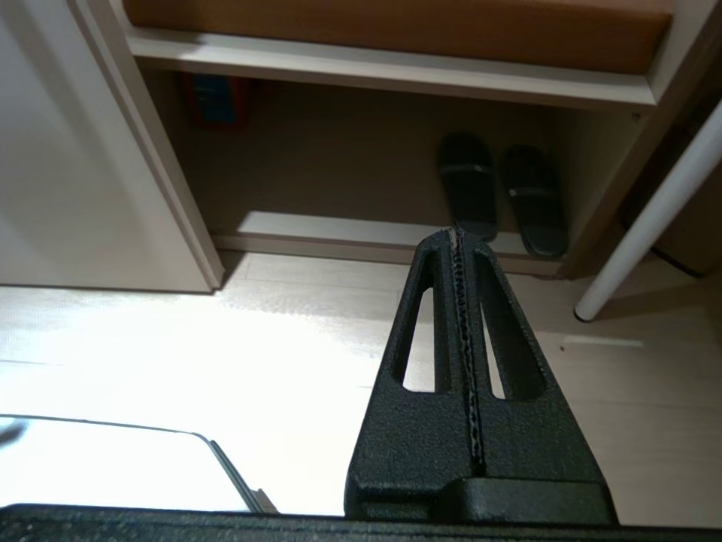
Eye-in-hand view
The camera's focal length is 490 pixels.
<question>In this picture, how far from the camera is the surface at (320, 192)? Reply in plain English.</question>
<answer>The surface at (320, 192) appears at a camera distance of 97.4 centimeters.</answer>
<question>In this picture, how far from the camera is the surface at (238, 215)? Reply in plain English.</question>
<answer>In camera coordinates, the surface at (238, 215) has a depth of 94.7 centimeters.</answer>
<question>Tell me how far into the scene the surface at (699, 411) sits, measured from the camera. Reply in plain English.</question>
<answer>In this image, the depth of the surface at (699, 411) is roughly 77.3 centimeters.</answer>
<question>How far away does the surface at (671, 190) sit from the point where this was shot? Reply in plain English.</question>
<answer>The estimated depth of the surface at (671, 190) from the camera is 57.5 centimeters.</answer>
<question>Work out how far the surface at (194, 140) is from the surface at (238, 215). Reply in plain English.</question>
<answer>The distance of the surface at (194, 140) from the surface at (238, 215) is about 22.3 centimeters.</answer>
